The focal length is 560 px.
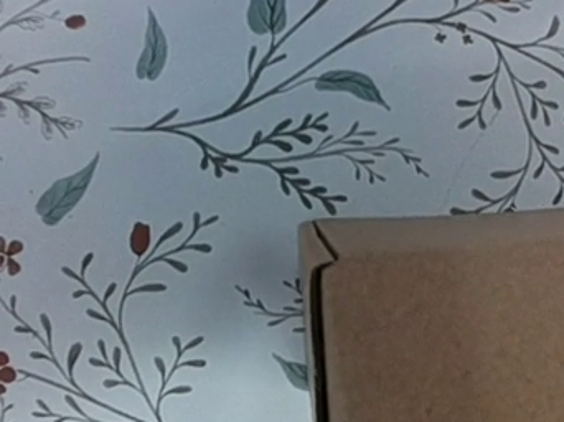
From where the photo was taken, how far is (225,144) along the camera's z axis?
0.641 feet

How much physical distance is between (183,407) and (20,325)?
2.73 inches

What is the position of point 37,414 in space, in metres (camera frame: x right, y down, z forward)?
(-0.097, 0.079, 0.197)

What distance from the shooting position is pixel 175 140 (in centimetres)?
19.5

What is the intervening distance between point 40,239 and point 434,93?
0.506 feet

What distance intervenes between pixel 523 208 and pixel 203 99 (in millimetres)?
124

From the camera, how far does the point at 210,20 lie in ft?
0.64

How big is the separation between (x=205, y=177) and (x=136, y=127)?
31mm

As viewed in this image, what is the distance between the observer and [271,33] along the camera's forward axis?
19.5 cm

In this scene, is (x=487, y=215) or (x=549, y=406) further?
(x=487, y=215)

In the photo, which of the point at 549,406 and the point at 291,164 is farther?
the point at 291,164

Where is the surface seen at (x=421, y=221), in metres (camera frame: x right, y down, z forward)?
(0.048, 0.004, 0.191)

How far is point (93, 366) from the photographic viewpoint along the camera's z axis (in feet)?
0.65

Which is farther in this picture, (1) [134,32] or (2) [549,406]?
(1) [134,32]

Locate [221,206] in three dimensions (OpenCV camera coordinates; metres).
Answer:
(-0.021, -0.001, 0.196)

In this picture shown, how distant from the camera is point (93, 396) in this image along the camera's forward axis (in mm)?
197

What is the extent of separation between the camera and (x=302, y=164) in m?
0.20

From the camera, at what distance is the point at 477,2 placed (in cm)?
19.4

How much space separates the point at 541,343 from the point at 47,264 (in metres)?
0.17

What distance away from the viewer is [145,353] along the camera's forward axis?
19.6 cm

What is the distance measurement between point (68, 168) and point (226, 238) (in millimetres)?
64
